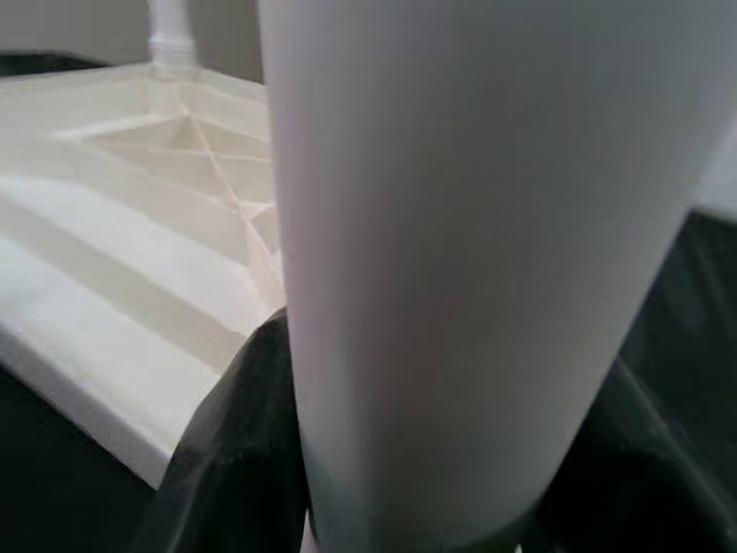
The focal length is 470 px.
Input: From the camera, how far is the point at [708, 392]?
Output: I'd estimate 21.0 cm.
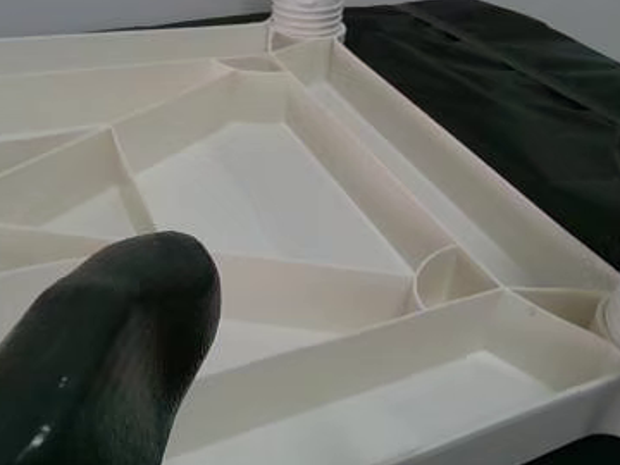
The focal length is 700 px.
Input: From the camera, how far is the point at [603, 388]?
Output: I'd estimate 23.4 cm.
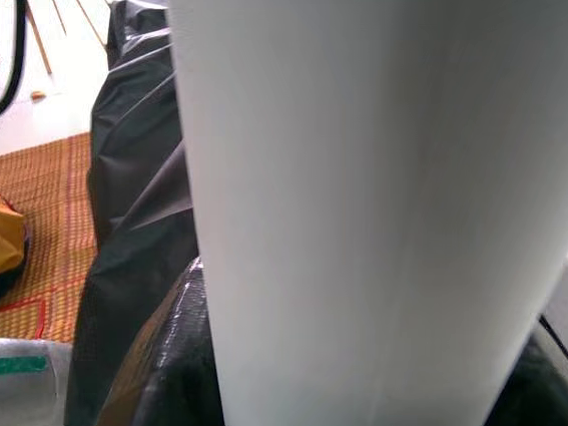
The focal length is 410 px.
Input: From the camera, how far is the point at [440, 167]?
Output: I'd estimate 4.4 cm.
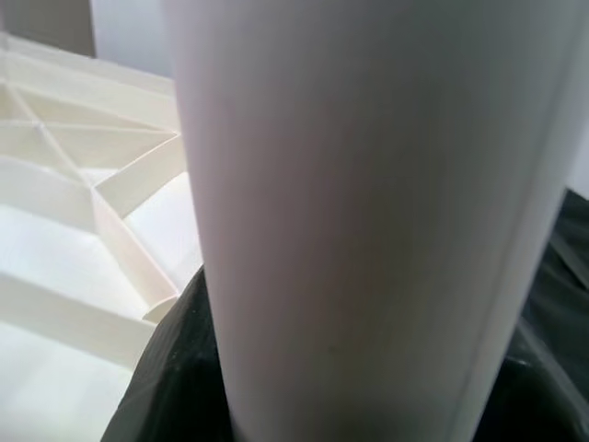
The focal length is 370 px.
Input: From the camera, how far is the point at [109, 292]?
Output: I'd estimate 16.8 cm.
